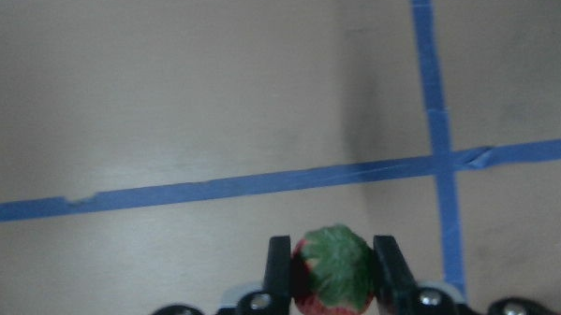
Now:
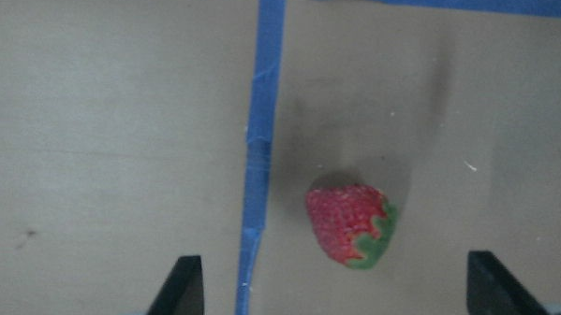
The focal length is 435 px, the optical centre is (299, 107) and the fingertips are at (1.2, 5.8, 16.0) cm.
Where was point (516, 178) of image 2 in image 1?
out of view
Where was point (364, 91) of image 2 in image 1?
[531, 230]
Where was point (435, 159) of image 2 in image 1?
out of view
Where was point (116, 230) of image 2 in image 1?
out of view
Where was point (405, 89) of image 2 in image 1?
out of view
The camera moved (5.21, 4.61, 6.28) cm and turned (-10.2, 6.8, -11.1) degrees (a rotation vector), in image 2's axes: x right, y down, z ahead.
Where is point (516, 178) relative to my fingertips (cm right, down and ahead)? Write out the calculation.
In image 1: out of view, so can't triangulate
Estimated depth ≈ 18.3 cm
Right of the camera = (x - centre x) × depth / focal length = (516 - 299) × 18.3 / 435 = 9.1 cm
Down from the camera = (y - centre y) × depth / focal length = (178 - 107) × 18.3 / 435 = 3.0 cm
From the fingertips = (right, down, depth) - fingertips = (9.1, 3.0, 18.3) - (1.2, 5.8, 16.0) = (7.9, -2.8, 2.3) cm
Between the fingers? no
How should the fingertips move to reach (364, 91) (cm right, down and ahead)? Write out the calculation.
In image 1: (531, 230)
Lens distortion: small
Corrected for the turn = (531, 230) rotated by (10.2, -6.8, 11.1) degrees = (443, 179)
Shift in y = 179 - 91 = 88 px
Pixels from centre = 179 - 107 = 72 px
Depth = (focal length × move down - pixels from centre × move ahead) / shift = (435 × 4.61 - 72 × 6.28) / 88 = (2005.35 - 452.16) / 88 = 1553.19 / 88 = 17.6 cm
Right of the camera = (x - centre x) × depth / focal length = (364 - 299) × 17.6 / 435 = 2.6 cm
Down from the camera = (y - centre y) × depth / focal length = (91 - 107) × 17.6 / 435 = -0.6 cm
From the fingertips = (right, down, depth) - fingertips = (2.6, -0.6, 17.6) - (1.2, 5.8, 16.0) = (1.4, -6.4, 1.6) cm
Between the fingers? no
